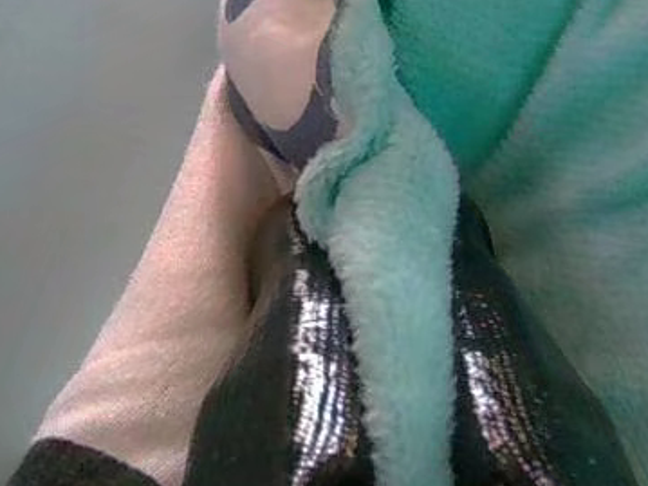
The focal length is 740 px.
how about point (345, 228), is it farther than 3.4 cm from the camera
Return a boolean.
true
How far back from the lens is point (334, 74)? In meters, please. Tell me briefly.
The z-distance from the camera to point (334, 74) is 0.079 m.
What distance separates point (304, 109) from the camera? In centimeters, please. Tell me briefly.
The z-distance from the camera to point (304, 109) is 8.2 cm.
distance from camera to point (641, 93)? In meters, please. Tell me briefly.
Along the camera's viewing axis, point (641, 93) is 0.086 m out.
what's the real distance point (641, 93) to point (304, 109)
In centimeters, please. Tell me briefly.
The real-world distance between point (641, 93) and point (304, 109) is approximately 4.0 cm.
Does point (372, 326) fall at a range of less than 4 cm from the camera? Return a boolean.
false
